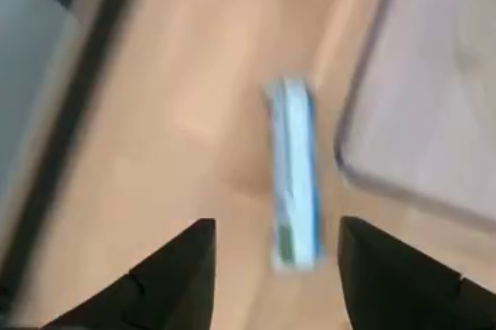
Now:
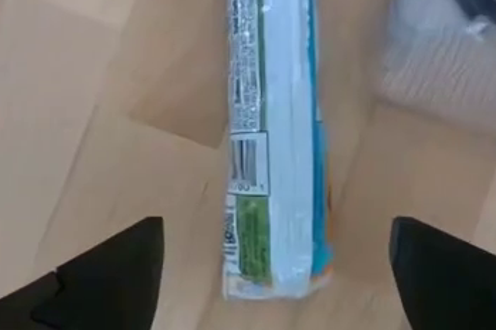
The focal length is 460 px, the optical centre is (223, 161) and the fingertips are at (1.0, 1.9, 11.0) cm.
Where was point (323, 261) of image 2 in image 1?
[319, 253]
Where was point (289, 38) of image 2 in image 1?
[299, 141]
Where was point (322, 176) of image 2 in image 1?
[317, 208]
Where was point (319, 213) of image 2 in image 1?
[316, 227]
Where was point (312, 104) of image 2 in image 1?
[311, 177]
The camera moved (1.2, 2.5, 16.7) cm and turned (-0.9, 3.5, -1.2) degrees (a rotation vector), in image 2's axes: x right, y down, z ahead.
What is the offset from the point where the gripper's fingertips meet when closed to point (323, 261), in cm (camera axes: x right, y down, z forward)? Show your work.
In image 1: (319, 253)
Lens distortion: small
Without the rotation = (319, 253) rotated by (0.9, -3.5, 1.2) degrees = (288, 246)
Parallax in x = 288 - 323 = -35 px
Pixels from centre = 288 - 223 = 65 px
Depth = (focal length * move right - pixels from centre * move ahead) / parallax = (460 * 1.2 - 65 * 16.7) / (-35) = (552 - 1085.5) / (-35) = -533.5 / (-35) = 15.2 cm
Right of the camera = (x - centre x) * depth / focal length = (323 - 223) * 15.2 / 460 = 3.3 cm
Down from the camera = (y - centre y) * depth / focal length = (261 - 161) * 15.2 / 460 = 3.3 cm
From the fingertips = (right, down, depth) - fingertips = (3.3, 3.3, 15.2) - (1.0, 1.9, 11.0) = (2.3, 1.4, 4.2) cm
Is that point where the fingertips would close? no
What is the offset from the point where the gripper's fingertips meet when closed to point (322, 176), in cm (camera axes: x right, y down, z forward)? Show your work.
In image 1: (317, 208)
Lens distortion: small
Without the rotation = (317, 208) rotated by (0.9, -3.5, 1.2) degrees = (287, 202)
Parallax in x = 287 - 322 = -35 px
Pixels from centre = 287 - 223 = 64 px
Depth = (focal length * move right - pixels from centre * move ahead) / parallax = (460 * 1.2 - 64 * 16.7) / (-35) = (552 - 1068.8) / (-35) = -516.8 / (-35) = 14.8 cm
Right of the camera = (x - centre x) * depth / focal length = (322 - 223) * 14.8 / 460 = 3.2 cm
Down from the camera = (y - centre y) * depth / focal length = (176 - 161) * 14.8 / 460 = 0.5 cm
From the fingertips = (right, down, depth) - fingertips = (3.2, 0.5, 14.8) - (1.0, 1.9, 11.0) = (2.2, -1.4, 3.8) cm
Is that point where the fingertips would close? no
